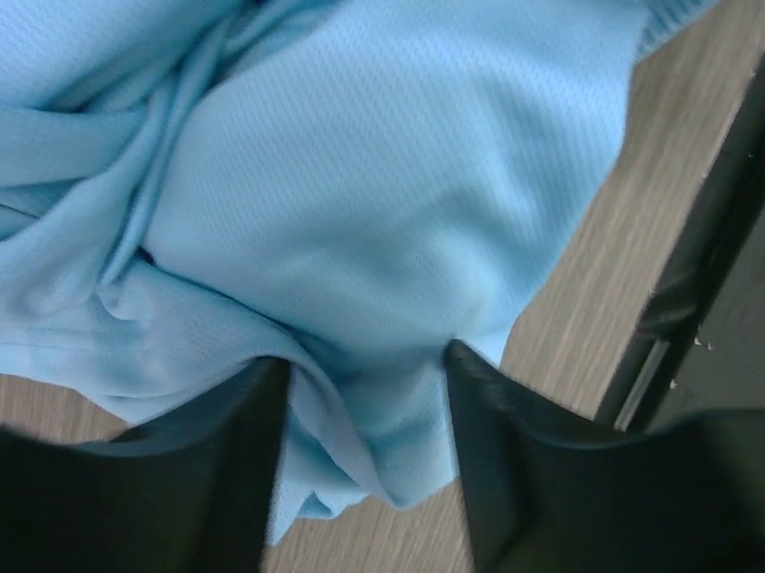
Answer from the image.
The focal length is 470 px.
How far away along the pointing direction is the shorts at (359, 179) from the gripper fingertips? 0.6 centimeters
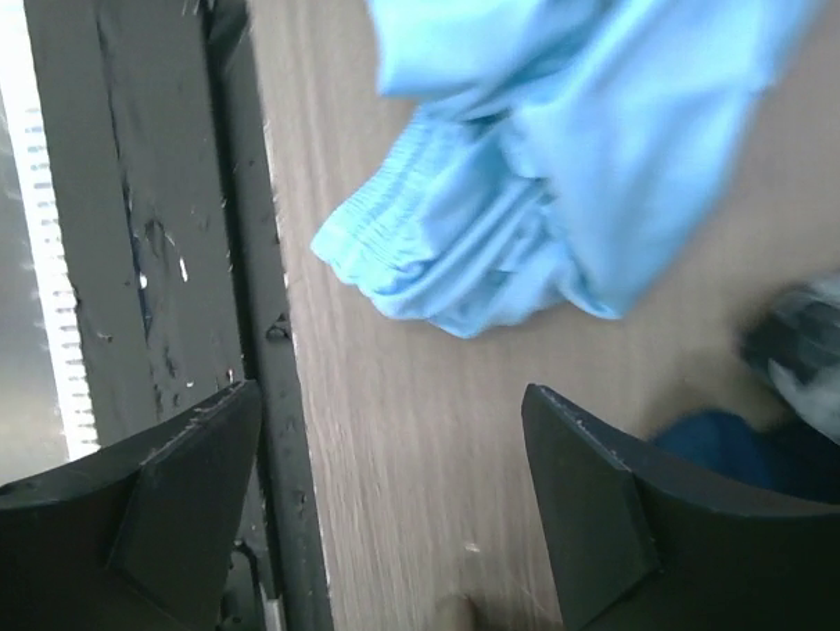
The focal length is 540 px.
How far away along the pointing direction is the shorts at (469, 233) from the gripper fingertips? 13.4 centimeters
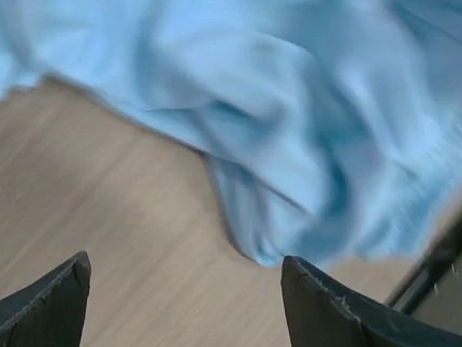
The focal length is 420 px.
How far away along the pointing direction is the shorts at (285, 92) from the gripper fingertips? 12.7 centimeters
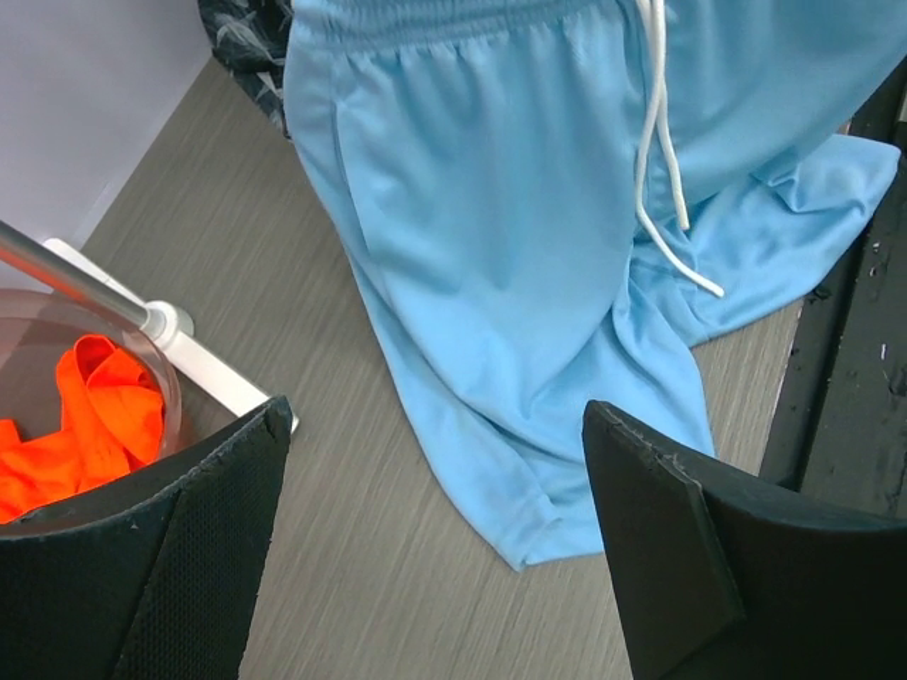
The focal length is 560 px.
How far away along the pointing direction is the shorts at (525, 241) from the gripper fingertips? 24.2 centimeters
